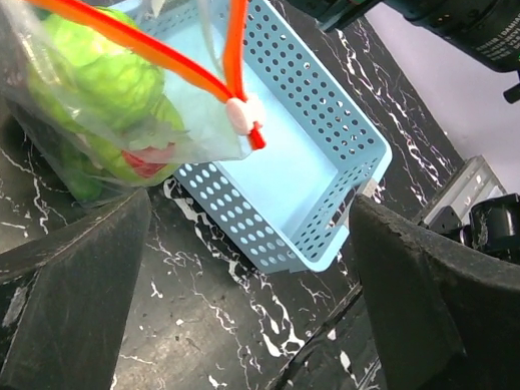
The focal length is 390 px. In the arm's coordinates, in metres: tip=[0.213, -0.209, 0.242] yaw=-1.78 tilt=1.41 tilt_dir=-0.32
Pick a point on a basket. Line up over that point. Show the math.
Basket: at (275, 200)
Going straight down, the gripper lands at: (99, 290)
Offset right in the picture ≈ 0.172 m
Offset up in the picture ≈ 0.114 m
Picture right, in the arm's axes = (cos(yaw), sin(yaw)) = (cos(-1.78), sin(-1.78)) = (-0.208, -0.978)
Picture up, in the arm's axes = (-sin(yaw), cos(yaw)) = (0.978, -0.208)
Move = offset right × picture right + offset up × picture up = 0.172 × (-0.208, -0.978) + 0.114 × (0.978, -0.208) = (0.076, -0.192) m
New position = tip + move = (0.213, -0.209) + (0.076, -0.192) = (0.289, -0.401) m
Length of the move = √(0.076² + (-0.192)²) = 0.206 m
Lined up to begin with (within 0.02 m)? 0.206 ≥ 0.02, so no
